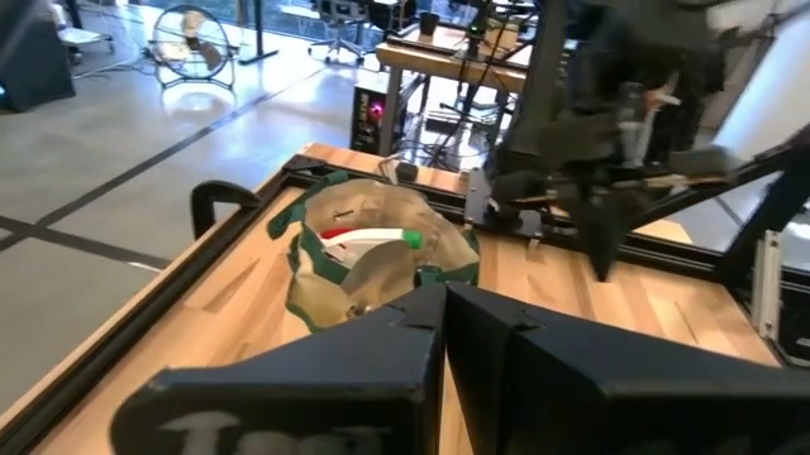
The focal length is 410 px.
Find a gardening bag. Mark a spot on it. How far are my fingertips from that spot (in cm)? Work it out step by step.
Where the fingertips would meet: at (445, 302), depth ~ 11.0 cm
Gardening bag: at (336, 292), depth ~ 32.2 cm
Forward = object depth - fingertip depth = 32.2 - 11.0 = 21.2 cm
Right of the fingertips ~ -6.6 cm
Down from the fingertips ~ 2.9 cm
Straight-line distance = sqrt(forward**2 + right**2 + down**2) = sqrt(21.2**2 + (-6.6)**2 + 2.9**2) = 22.4 cm
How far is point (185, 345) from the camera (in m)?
0.407
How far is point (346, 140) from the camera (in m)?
3.026
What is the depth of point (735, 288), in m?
0.629
